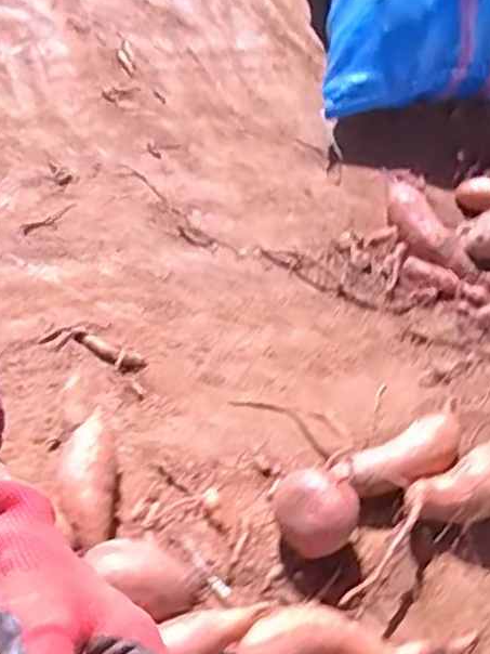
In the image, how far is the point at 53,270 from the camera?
794 millimetres

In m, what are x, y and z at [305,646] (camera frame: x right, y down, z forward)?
(0.046, 0.243, 0.511)

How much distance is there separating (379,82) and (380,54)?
36 mm

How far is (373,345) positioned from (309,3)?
29.10 inches

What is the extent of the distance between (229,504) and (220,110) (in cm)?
61.4

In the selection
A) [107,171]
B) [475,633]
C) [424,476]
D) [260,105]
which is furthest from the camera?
[260,105]

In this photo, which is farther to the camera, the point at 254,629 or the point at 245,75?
the point at 245,75

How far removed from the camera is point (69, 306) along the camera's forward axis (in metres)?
0.754

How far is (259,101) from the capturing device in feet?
3.450

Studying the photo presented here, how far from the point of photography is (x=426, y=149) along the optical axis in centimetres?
107.3

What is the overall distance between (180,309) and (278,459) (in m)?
0.210

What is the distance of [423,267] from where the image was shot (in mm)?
820

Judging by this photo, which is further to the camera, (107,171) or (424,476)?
(107,171)

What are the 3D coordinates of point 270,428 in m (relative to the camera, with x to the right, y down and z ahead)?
(0.025, 0.101, 0.681)

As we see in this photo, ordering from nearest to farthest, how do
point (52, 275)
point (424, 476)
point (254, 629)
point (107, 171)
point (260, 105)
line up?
point (254, 629)
point (424, 476)
point (52, 275)
point (107, 171)
point (260, 105)

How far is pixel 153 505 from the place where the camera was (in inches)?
23.97

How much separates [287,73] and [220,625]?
2.776ft

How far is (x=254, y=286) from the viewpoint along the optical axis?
2.659ft

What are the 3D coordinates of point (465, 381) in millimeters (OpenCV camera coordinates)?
(232, 61, 749)

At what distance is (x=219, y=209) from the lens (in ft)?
2.926

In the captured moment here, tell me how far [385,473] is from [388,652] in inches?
6.11

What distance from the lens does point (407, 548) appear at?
604mm

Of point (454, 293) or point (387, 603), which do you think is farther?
point (454, 293)
